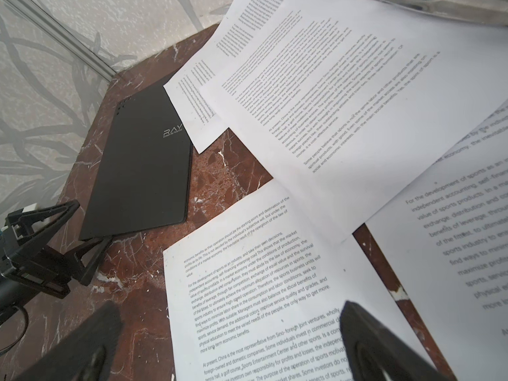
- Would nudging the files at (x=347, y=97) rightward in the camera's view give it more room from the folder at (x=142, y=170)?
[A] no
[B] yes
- B
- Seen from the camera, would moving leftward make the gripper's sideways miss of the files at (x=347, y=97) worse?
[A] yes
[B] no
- A
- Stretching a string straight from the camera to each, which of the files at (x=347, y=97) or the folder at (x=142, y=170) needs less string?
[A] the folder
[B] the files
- B
